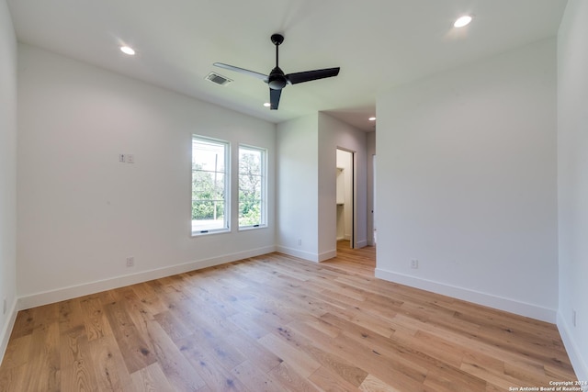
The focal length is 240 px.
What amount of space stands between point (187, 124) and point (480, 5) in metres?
3.78

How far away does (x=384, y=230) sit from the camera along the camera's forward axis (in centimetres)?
349

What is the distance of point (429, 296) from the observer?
2.91 metres

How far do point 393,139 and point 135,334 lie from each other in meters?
3.68

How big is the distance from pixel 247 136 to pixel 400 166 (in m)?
2.84

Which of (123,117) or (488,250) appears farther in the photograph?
(123,117)

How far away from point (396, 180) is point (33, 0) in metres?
4.08

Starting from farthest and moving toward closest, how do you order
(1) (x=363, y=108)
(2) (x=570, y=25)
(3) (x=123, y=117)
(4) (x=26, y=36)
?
(1) (x=363, y=108) > (3) (x=123, y=117) > (4) (x=26, y=36) > (2) (x=570, y=25)

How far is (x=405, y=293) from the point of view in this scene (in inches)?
119

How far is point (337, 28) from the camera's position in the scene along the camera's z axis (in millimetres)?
2268

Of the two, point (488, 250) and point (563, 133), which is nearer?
point (563, 133)

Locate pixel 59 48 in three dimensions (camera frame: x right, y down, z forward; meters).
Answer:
(-2.56, -1.62, 2.62)

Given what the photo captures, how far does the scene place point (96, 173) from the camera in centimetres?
298

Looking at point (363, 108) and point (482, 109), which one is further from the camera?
point (363, 108)

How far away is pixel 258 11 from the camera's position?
206 centimetres

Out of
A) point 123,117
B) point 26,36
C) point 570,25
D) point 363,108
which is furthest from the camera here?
point 363,108

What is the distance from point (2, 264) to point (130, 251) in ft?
4.45

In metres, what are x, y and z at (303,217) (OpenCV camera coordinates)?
(0.19, 0.41, 4.65)

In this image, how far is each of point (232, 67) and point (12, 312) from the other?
3.07m

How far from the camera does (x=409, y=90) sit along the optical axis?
3.26 m

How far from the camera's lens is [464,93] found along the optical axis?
282 centimetres

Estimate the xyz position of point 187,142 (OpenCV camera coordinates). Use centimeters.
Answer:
(-171, -86, 387)

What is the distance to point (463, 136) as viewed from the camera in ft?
9.25
